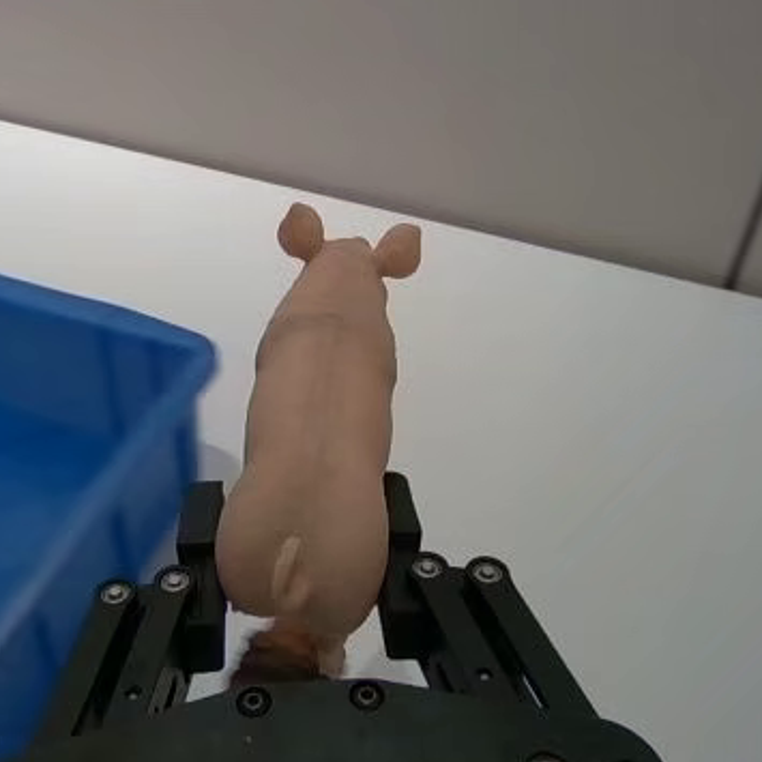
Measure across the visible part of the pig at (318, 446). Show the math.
True span ≈ 2.7 cm
Opposite edges: (246, 436), (386, 456)
Span in pixels = sqrt((386 - 246)^2 + (456 - 436)^2) = 141 px
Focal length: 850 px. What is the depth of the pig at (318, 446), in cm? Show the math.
Distance = focal length * true span / span in pixels = 850 * 2.7 / 141 = 16.3 cm
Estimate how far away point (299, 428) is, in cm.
15.8
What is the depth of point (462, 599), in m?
0.143
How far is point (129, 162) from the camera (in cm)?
61.4
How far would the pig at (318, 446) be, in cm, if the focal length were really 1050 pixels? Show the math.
Distance = focal length * true span / span in pixels = 1050 * 2.7 / 141 = 20.1 cm
